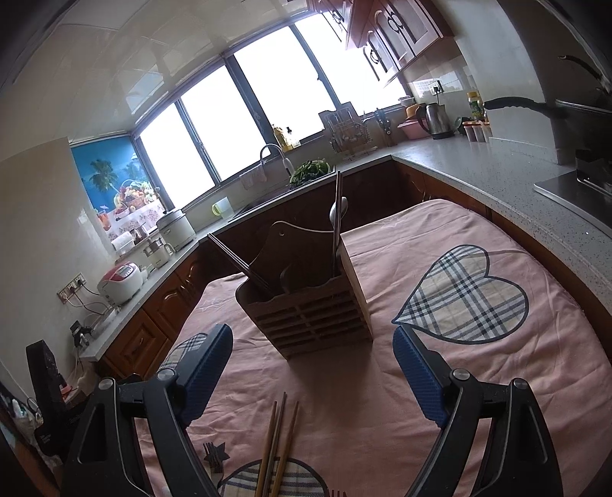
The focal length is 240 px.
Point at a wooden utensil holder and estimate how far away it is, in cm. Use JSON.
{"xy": [321, 311], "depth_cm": 29.1}
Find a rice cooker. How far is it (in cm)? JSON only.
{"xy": [175, 228], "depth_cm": 161.0}
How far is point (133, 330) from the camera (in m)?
0.892
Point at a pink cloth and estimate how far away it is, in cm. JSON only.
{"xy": [364, 434], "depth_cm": 19.4}
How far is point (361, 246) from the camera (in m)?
0.547
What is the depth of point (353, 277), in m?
0.302
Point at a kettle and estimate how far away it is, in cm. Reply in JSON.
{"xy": [440, 128], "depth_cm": 106.4}
